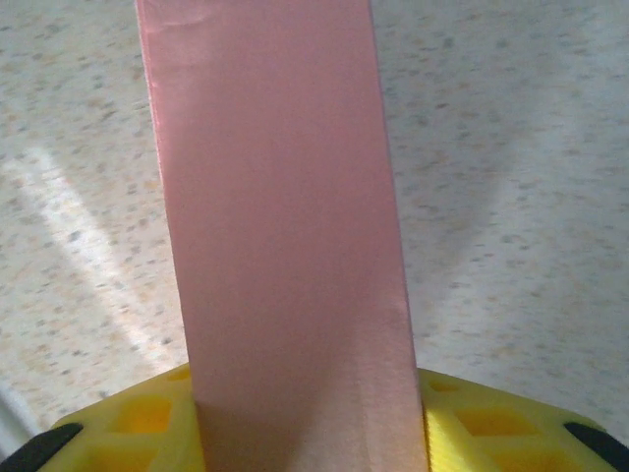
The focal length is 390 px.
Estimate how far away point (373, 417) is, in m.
0.069
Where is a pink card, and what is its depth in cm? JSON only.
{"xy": [265, 88], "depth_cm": 6.7}
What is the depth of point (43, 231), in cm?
16.8
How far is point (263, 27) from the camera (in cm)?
6.7
